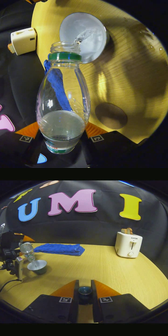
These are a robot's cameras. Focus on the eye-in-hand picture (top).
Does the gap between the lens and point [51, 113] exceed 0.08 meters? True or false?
False
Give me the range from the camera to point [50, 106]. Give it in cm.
5.9 centimeters
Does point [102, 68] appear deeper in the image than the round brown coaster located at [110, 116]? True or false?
False
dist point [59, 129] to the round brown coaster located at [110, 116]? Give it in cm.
13.4 centimeters
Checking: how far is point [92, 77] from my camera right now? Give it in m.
0.157 meters
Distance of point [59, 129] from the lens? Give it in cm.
5.9 centimeters
